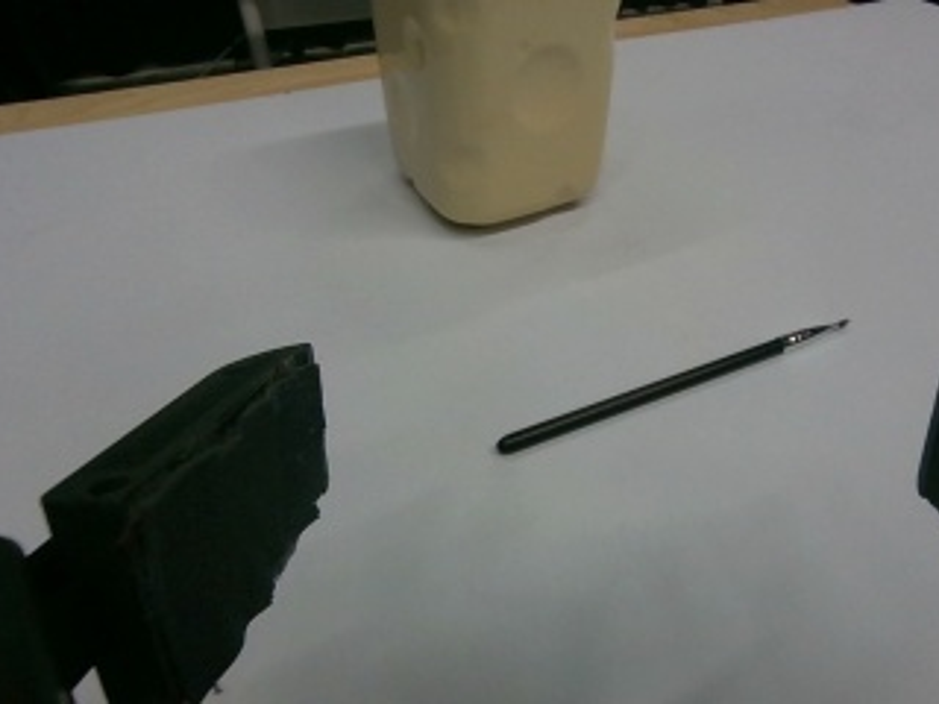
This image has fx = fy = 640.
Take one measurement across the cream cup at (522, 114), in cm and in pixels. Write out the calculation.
True size ≈ 9.9 cm
Opposite edges: (385, 114), (605, 114)
Size in pixels = 605 − 385 = 220 px
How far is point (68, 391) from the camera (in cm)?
20.7
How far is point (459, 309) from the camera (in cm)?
24.8
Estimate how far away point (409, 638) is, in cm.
15.9
